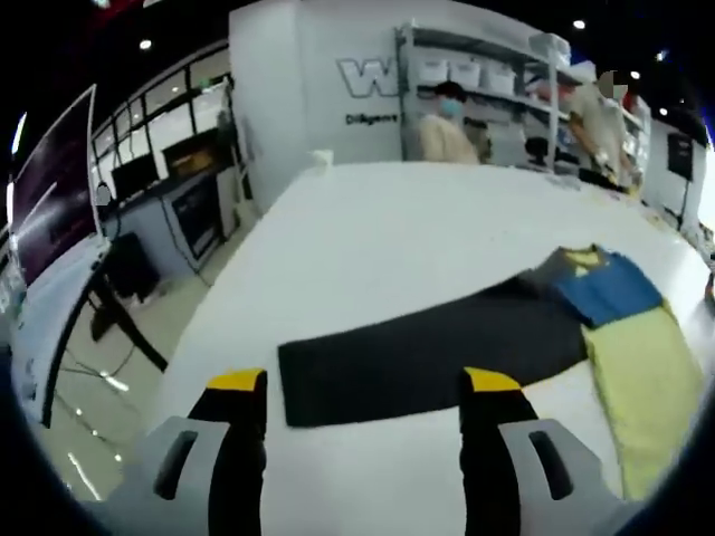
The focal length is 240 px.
Q: Estimate how far from the lens the point at (x=420, y=293) is.
A: 26.9 cm
Q: Estimate how far from the lens the point at (x=304, y=356) is.
A: 20.8 cm
Q: Estimate how far from the lens the point at (x=220, y=117) is.
A: 162.8 cm
Q: Estimate how far from the lens the point at (x=385, y=303) is.
A: 26.0 cm
Q: Estimate how far from the lens the point at (x=408, y=393) is.
A: 17.2 cm
Q: Estimate how far from the lens the point at (x=365, y=401) is.
A: 16.9 cm
